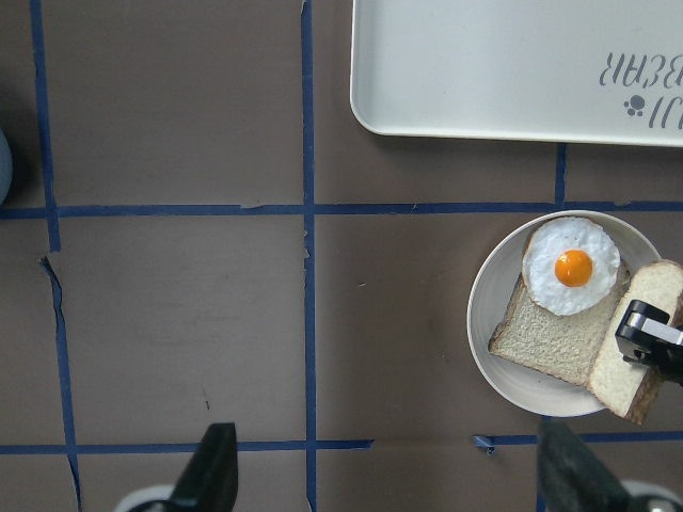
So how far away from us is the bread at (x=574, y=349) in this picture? ~18.7 inches
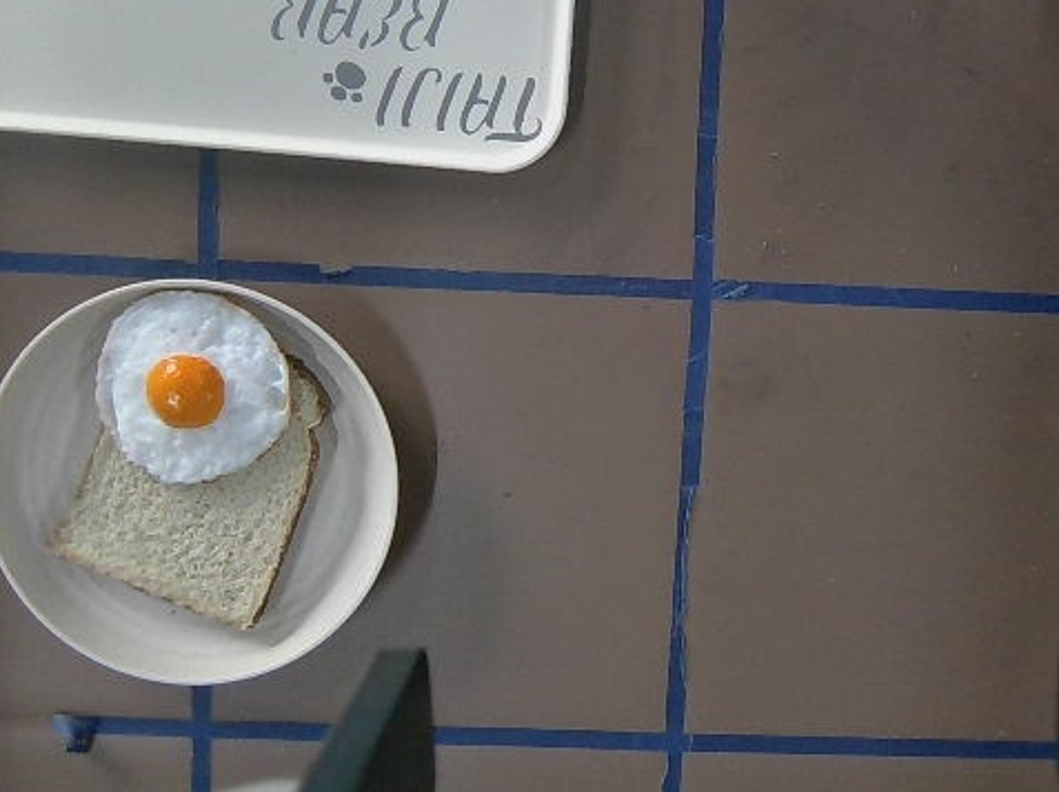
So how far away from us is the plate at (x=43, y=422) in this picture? ~19.7 inches
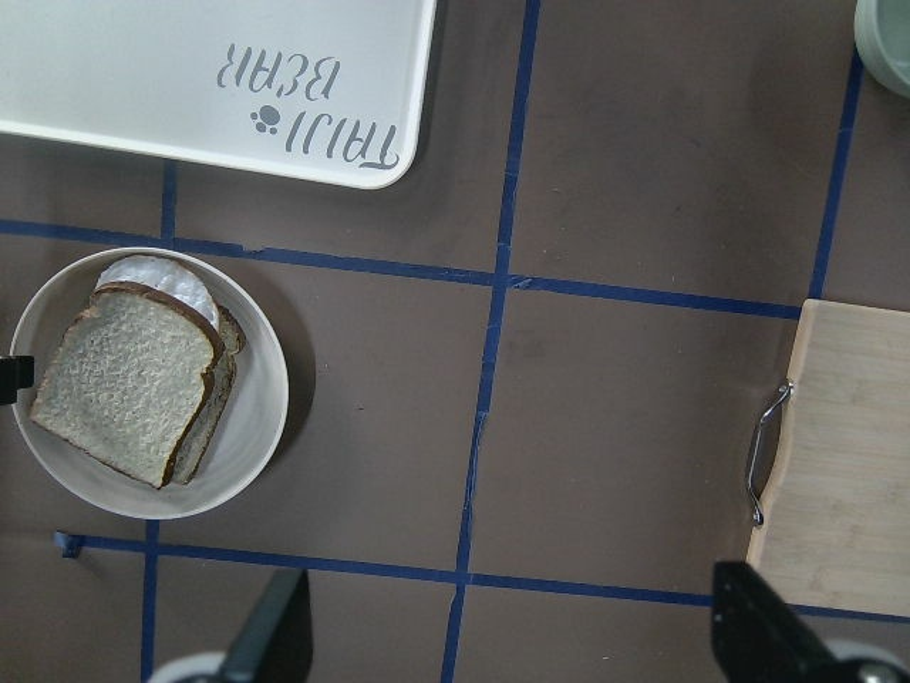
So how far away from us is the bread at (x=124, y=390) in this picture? ~18.0 inches
